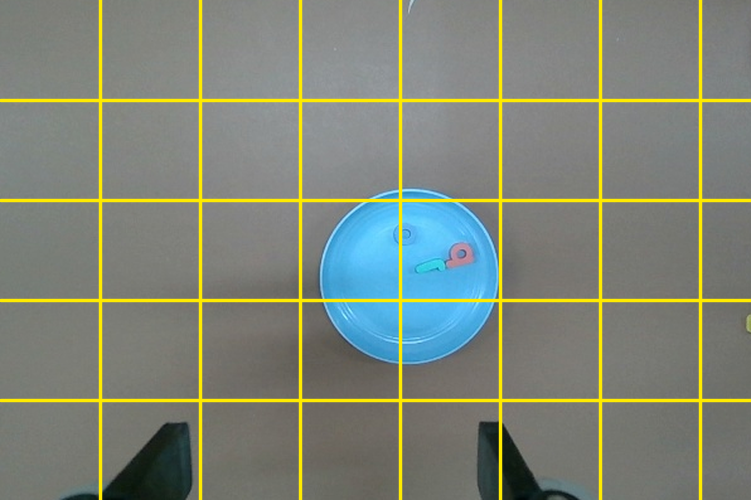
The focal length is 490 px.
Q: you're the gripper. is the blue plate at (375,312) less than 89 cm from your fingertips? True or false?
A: True.
